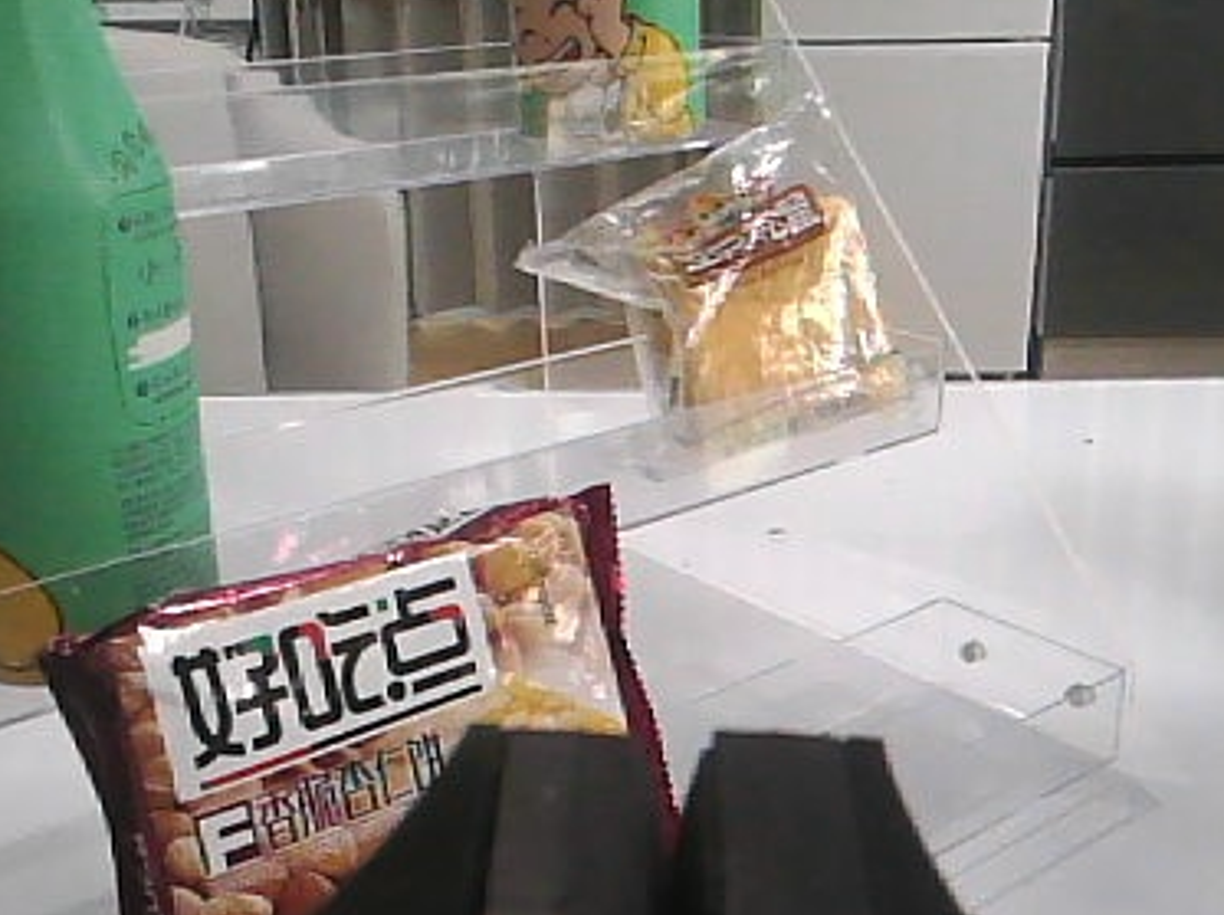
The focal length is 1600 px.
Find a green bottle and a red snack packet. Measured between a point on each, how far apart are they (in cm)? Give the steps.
Green bottle: pixel (21, 211), depth ~ 33.8 cm
Red snack packet: pixel (260, 726), depth ~ 34.8 cm
Offset across the image ~ 11.9 cm
Depth offset = 34.8 - 33.8 = 1.0 cm
Distance = sqrt(offset across the image**2 + depth offset**2) = sqrt(11.9**2 + 1.0**2) = 11.9 cm
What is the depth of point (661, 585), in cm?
67.3
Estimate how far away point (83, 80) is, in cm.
34.7
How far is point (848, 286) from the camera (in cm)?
52.0
